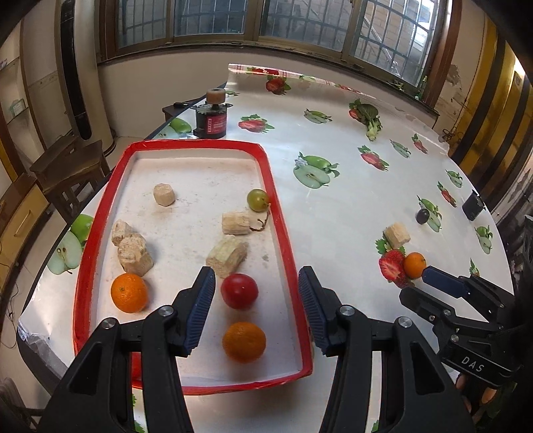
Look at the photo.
Q1. Suppose the image is mirrored top-to-bottom; is the green grape at x=258, y=200 then positioned higher in it than the orange at x=243, y=340?
A1. No

Q2. Would it be correct to say the green grape at x=258, y=200 sits farther from the lens than the orange at x=243, y=340?
A2. Yes

Q3. If the items were numbered upward starting from the bottom of the picture, which of the orange at x=243, y=340 or the green grape at x=258, y=200 gets the larger number?
A3. The green grape

